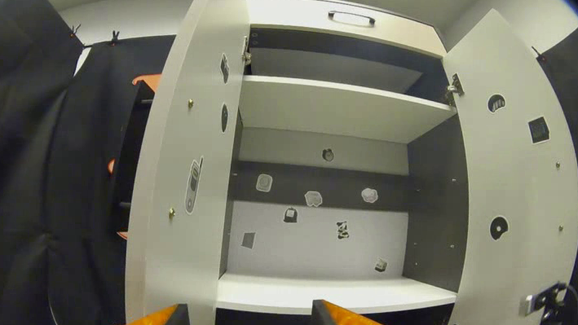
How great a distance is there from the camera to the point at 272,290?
0.462 m

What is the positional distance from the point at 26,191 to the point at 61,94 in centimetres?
66.8

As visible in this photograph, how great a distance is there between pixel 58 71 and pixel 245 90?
1.294 m

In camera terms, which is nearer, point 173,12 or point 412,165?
point 412,165

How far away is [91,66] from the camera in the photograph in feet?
3.640

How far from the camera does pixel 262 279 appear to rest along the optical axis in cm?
55.2

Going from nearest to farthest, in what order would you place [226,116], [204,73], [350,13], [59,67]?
[204,73] → [226,116] → [350,13] → [59,67]

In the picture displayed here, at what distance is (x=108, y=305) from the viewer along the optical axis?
0.678m

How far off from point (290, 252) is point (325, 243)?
0.093m

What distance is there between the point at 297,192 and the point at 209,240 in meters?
0.386

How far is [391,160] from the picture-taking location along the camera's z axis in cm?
71.6

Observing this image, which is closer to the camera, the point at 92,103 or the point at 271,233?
the point at 271,233

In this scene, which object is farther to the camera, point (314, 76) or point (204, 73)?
point (314, 76)

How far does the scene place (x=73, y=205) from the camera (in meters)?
0.840

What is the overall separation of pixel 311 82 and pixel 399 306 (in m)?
0.505

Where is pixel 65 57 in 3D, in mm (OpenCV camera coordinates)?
(-1255, -769, 990)

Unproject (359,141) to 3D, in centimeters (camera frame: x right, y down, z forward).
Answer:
(20.2, -7.0, 72.0)

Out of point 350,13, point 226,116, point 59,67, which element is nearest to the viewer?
point 226,116

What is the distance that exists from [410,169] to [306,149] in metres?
0.318

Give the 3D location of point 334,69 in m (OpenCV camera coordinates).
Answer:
(0.135, -0.297, 0.687)

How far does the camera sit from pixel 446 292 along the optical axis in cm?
41.6

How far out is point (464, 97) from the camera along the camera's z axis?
478mm

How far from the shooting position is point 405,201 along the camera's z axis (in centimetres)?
67.9
